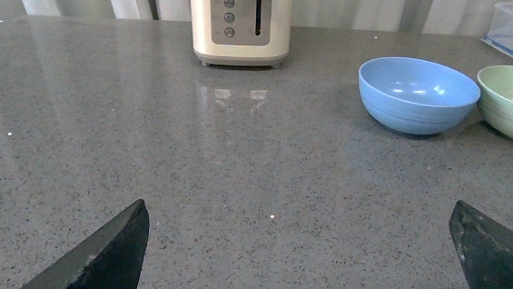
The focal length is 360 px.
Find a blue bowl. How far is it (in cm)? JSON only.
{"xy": [427, 106], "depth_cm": 36.2}
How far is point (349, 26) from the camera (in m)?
0.782
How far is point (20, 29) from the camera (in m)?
0.697
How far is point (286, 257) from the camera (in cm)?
26.7
